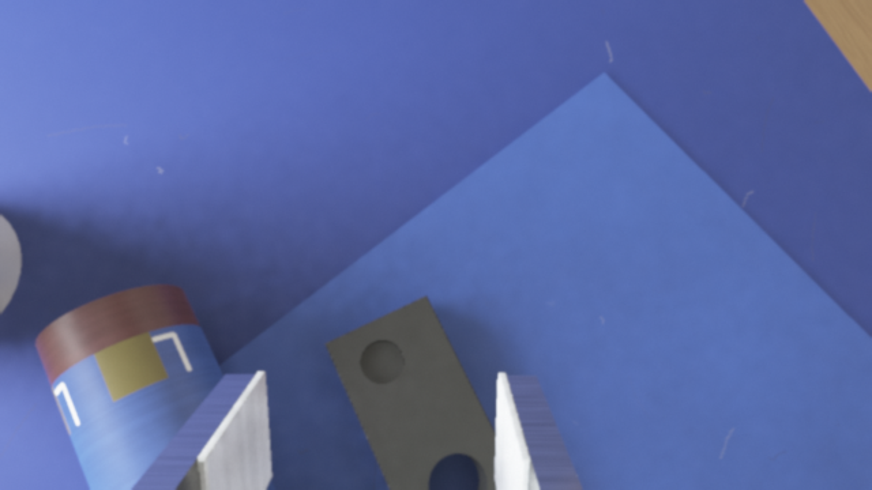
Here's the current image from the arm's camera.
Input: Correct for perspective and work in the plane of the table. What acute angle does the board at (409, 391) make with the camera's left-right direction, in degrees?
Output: 63
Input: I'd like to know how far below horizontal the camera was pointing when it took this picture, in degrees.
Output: 72
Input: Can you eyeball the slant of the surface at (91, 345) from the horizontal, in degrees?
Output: 3
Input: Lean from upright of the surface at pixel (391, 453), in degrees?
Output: 90
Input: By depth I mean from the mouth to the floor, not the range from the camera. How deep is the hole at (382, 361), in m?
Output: 0.004
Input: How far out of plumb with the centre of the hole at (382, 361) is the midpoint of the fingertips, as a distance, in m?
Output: 0.020
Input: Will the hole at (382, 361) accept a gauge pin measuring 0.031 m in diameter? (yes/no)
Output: No
